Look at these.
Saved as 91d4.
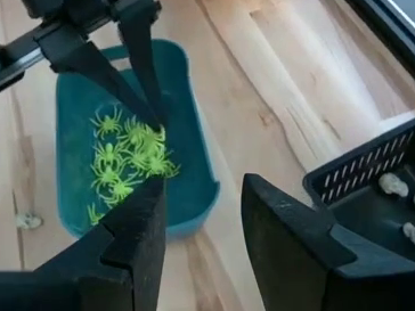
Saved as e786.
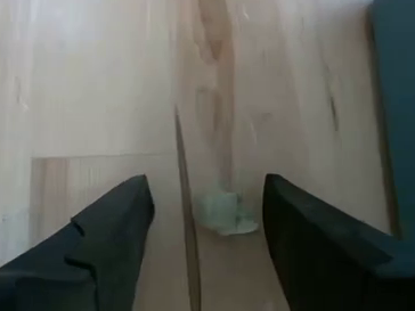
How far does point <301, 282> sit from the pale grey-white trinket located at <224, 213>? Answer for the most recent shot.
0.028 m
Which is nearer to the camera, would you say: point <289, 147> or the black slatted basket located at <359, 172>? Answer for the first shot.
the black slatted basket located at <359, 172>
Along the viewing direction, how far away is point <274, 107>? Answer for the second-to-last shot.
0.328 m
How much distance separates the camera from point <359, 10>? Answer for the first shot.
0.369 m
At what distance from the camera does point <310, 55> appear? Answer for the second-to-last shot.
0.353 m
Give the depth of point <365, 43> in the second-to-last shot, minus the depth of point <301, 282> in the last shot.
0.270 m
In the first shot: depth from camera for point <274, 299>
0.086 m
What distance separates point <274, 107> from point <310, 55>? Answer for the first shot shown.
0.070 m
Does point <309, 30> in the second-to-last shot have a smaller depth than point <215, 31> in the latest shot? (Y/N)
N
